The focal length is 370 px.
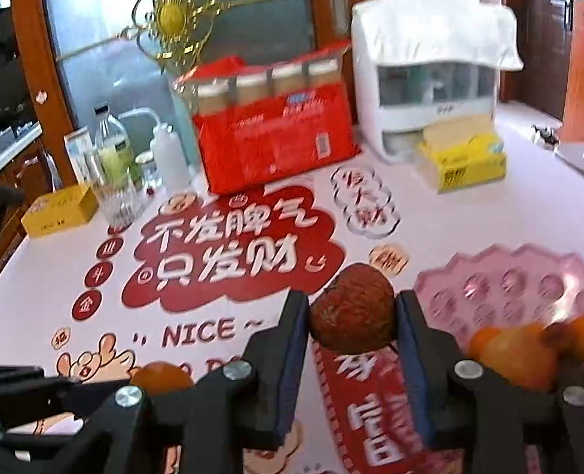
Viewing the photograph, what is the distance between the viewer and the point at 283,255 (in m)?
0.493

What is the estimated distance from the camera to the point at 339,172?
2.117 feet

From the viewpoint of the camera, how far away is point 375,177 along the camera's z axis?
24.10 inches

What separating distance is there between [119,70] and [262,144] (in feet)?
1.314

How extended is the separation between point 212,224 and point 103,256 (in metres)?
0.201

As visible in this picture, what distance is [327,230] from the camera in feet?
1.697

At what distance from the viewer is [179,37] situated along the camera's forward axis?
646 mm

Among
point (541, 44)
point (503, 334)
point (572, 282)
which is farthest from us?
point (541, 44)

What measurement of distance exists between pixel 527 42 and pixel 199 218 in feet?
10.520

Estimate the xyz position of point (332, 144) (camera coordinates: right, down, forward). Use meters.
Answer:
(0.072, -0.168, 0.648)

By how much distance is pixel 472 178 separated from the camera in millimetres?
525

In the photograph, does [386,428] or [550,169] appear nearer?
[386,428]

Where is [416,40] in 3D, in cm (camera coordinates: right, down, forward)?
(18.6, -30.6, 48.3)

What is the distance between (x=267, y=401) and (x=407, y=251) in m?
0.405

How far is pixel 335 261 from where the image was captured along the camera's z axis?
1.523 feet

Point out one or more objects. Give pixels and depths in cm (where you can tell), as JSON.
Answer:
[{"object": "plate", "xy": [504, 283], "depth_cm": 32.2}, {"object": "orange", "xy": [161, 376]}]

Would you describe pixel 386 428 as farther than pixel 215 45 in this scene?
No

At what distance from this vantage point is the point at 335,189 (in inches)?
23.72
